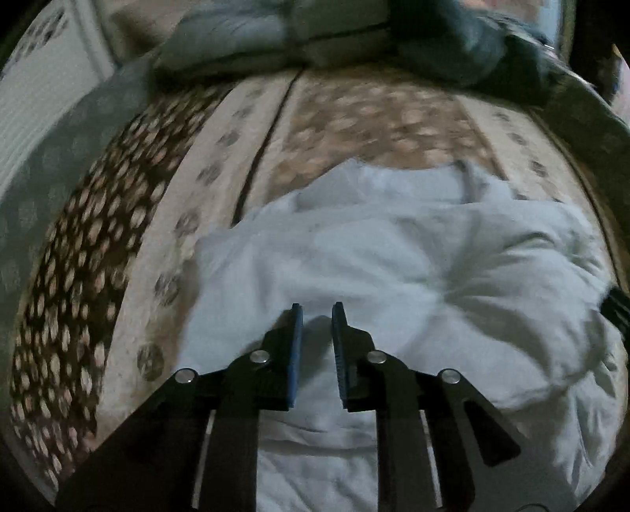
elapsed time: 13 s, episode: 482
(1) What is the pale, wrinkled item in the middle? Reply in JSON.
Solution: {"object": "folded garment"}
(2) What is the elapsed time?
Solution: 13 s
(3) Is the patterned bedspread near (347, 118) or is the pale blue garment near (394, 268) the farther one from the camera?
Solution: the patterned bedspread
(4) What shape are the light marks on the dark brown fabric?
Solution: Small rounded spots
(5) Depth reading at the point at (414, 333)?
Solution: 13.6 centimetres
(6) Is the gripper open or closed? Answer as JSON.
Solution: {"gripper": "open"}
